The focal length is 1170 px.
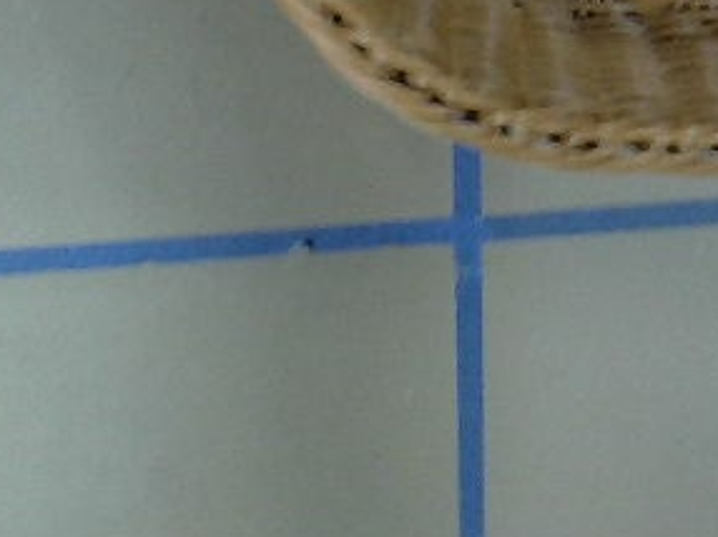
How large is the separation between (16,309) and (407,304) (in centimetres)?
14.2

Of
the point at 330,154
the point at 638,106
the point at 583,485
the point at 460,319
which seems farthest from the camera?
the point at 583,485

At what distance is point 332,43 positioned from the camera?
319 mm

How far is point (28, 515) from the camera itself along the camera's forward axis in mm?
443

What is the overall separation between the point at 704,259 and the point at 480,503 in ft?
0.410

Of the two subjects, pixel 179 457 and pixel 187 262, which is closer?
pixel 187 262

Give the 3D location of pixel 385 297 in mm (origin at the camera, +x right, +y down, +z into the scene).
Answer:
(9, 10, 426)

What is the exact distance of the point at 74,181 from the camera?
0.397m

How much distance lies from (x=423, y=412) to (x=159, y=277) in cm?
11.2

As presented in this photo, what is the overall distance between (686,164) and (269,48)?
0.452 feet

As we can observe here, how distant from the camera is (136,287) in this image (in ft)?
1.358

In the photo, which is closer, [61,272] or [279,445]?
[61,272]

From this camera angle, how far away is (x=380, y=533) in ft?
1.519

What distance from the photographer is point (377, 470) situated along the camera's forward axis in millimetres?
452

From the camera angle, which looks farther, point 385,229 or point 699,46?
point 385,229

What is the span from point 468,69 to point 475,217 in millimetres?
88

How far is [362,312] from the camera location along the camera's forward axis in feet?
1.402

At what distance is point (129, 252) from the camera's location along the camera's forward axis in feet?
1.341

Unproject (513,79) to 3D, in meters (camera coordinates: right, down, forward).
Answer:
(0.045, -0.056, 0.348)

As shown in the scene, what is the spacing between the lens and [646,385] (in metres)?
0.451

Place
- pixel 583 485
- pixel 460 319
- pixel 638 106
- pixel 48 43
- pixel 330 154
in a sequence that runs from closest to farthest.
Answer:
pixel 638 106 < pixel 48 43 < pixel 330 154 < pixel 460 319 < pixel 583 485

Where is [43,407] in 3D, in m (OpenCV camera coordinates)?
(-0.117, 0.052, 0.427)
